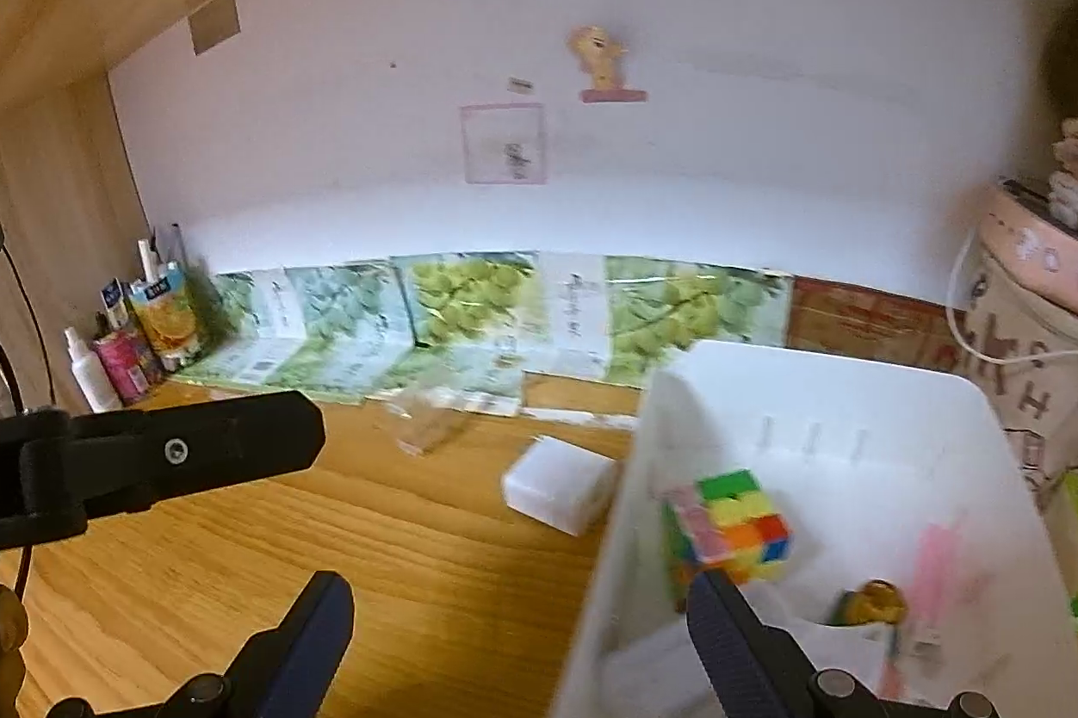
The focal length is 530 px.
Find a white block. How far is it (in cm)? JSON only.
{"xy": [557, 485], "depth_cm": 33.3}
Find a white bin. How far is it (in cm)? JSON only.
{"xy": [815, 361], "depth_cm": 31.0}
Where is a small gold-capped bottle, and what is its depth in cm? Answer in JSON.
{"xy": [872, 603], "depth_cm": 21.9}
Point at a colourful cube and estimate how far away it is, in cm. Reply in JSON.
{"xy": [729, 529], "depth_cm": 25.5}
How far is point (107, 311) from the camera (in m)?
0.482
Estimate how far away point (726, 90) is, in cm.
30.4
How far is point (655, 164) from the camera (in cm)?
36.0
